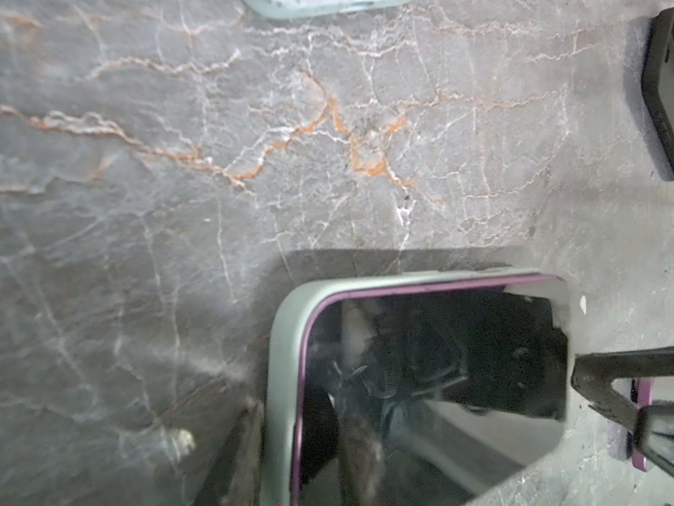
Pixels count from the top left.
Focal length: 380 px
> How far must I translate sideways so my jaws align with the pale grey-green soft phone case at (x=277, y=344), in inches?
0.1 left
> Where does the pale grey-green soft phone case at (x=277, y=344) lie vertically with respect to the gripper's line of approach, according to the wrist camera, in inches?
0.6 up
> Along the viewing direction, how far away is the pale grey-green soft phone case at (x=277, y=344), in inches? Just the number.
3.8
